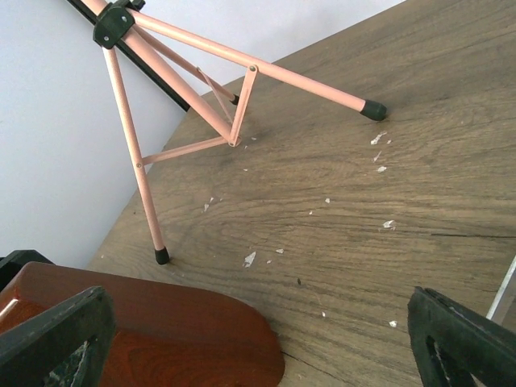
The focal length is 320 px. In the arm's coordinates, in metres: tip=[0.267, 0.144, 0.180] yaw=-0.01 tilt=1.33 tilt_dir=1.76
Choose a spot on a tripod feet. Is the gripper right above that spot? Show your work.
Tripod feet: at (373, 110)
Spot straight below the gripper: below the picture
Error right in the picture ≈ 0.049 m
Error up in the picture ≈ 0.275 m
Picture right, in the arm's axes = (cos(yaw), sin(yaw)) = (cos(-0.01), sin(-0.01)) = (1.000, -0.010)
Picture up, in the arm's axes = (-sin(yaw), cos(yaw)) = (0.010, 1.000)
Move = error right × picture right + error up × picture up = 0.049 × (1.000, -0.010) + 0.275 × (0.010, 1.000) = (0.052, 0.275) m
Target = tip + move = (0.267, 0.144) + (0.052, 0.275) = (0.319, 0.419) m
Length of the move = √(0.052² + 0.275²) = 0.280 m
Lined up (within 0.02 m)? 0.280 ≥ 0.02, so no
